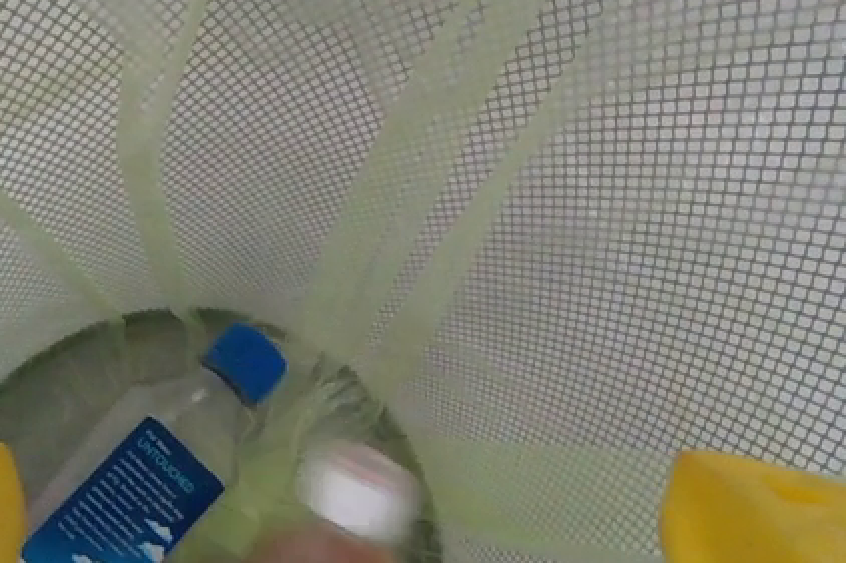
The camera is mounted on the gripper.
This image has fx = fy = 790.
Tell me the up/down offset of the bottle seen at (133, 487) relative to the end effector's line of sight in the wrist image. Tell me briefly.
Roughly 0.142 m down.

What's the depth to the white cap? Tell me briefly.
Roughly 0.339 m.

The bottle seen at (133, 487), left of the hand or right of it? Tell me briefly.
I'm going with left.

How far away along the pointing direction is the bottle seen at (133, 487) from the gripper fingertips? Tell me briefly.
0.131 m or so.

